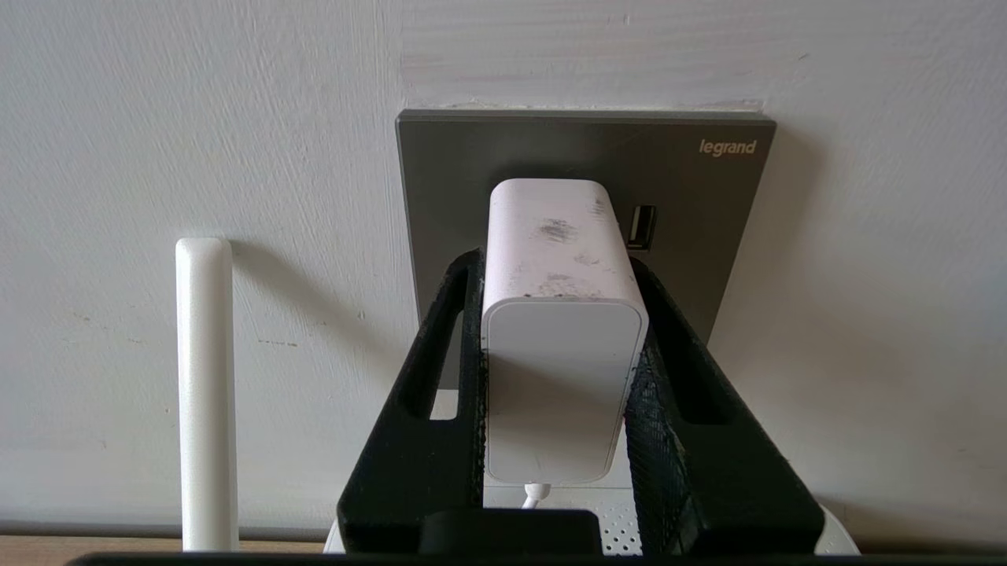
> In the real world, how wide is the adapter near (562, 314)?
0.03 m
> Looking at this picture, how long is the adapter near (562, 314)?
0.07 m
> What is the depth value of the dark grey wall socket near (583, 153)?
0.12 m
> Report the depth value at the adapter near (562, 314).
0.09 m
